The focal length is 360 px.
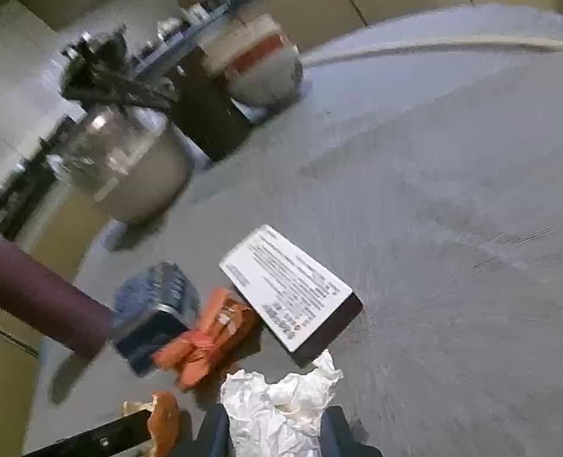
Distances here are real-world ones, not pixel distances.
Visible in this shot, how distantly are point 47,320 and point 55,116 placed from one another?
3.995ft

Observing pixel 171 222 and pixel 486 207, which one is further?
pixel 171 222

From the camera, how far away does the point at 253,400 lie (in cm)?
10.6

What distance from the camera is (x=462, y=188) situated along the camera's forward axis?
193mm

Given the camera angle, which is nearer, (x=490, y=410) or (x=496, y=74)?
(x=490, y=410)

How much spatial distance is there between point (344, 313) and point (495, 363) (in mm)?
79

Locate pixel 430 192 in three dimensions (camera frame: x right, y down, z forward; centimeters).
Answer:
(8.9, -2.5, 20.5)

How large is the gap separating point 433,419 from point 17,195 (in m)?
0.784

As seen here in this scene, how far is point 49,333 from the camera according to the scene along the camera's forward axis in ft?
1.027

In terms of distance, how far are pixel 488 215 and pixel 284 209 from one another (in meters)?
0.157

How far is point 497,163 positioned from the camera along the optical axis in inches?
7.44

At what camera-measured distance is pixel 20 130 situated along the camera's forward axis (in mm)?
1052

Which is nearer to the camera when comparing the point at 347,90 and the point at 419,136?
the point at 419,136

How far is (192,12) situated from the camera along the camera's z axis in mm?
1470

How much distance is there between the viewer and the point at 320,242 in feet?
0.761

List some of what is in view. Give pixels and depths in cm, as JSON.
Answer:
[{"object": "table", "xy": [529, 256], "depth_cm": 14.0}, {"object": "crumpled tissue", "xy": [277, 444], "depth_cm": 9.4}]

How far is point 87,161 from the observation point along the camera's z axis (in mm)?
417

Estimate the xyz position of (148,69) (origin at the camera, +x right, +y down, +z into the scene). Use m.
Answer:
(-0.364, -0.476, 0.921)
